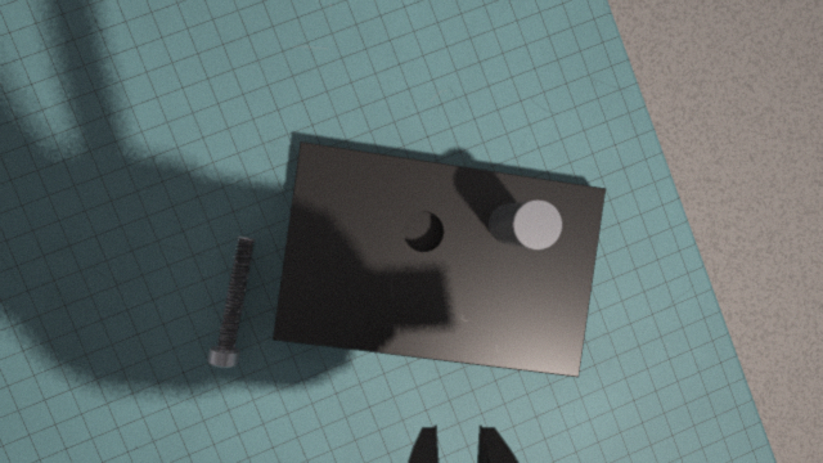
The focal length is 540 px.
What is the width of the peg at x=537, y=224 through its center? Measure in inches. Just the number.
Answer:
0.5
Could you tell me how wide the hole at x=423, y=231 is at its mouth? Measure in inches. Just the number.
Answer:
0.5
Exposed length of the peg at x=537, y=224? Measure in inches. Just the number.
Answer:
1.2
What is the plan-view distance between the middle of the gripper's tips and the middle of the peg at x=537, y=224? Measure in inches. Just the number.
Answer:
2.2
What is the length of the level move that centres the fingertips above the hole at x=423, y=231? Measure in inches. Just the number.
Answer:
1.9
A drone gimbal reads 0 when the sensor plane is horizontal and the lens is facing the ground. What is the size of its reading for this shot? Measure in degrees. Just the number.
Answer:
5
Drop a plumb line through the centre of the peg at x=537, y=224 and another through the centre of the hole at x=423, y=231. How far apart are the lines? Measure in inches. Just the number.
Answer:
1.1
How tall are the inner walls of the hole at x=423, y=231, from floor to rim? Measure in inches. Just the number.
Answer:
0.3
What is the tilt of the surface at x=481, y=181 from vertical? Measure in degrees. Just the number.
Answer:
90
